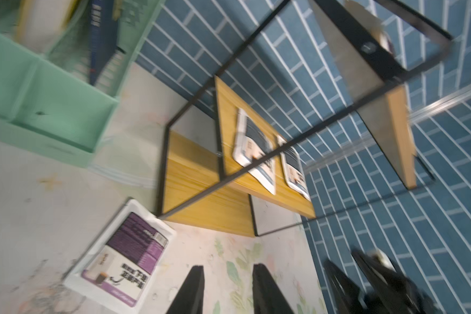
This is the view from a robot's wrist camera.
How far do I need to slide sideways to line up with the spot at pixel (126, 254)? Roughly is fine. About 15 cm to the left.
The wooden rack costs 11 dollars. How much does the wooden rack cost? 11 dollars
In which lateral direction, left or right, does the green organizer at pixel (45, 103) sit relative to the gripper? Left, no doubt.
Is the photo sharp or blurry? It is rather blurry, especially toward the edges.
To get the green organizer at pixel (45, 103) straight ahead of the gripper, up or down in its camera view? Move up in the image.
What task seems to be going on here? Possibly sorting or shelving flat packets
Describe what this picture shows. A tilted view of a pale patterned surface with a flat white-edged dark packet lying on it, a light green container at the left, a dark metal frame with wooden panels holding similar packets, blue-grey tiles behind, and dark gripper fingers at the bottom edge.
